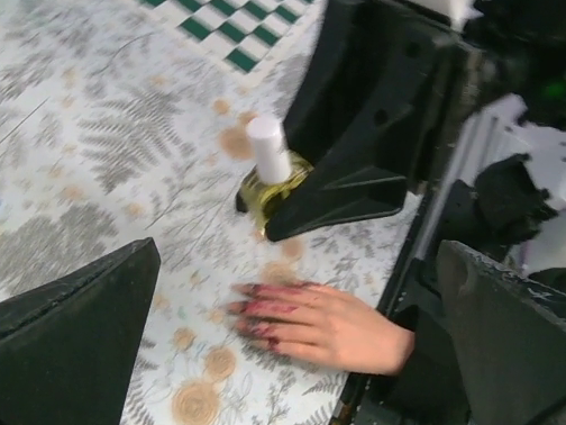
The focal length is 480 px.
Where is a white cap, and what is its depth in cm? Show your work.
Location: (266, 132)
Edges: (261, 116), (277, 183)
Apparent size = √((277 - 261)² + (183 - 116)²) = 69 px
Physical size ≈ 3.2 cm
Depth = focal length · physical size / apparent size = 480 · 3.2 / 69 = 22.3 cm
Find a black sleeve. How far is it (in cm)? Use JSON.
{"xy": [425, 394], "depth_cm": 45.3}
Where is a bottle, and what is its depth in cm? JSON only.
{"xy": [282, 169], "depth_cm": 22.3}
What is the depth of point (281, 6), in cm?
75.7
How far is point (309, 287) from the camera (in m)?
0.49
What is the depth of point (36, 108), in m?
0.49
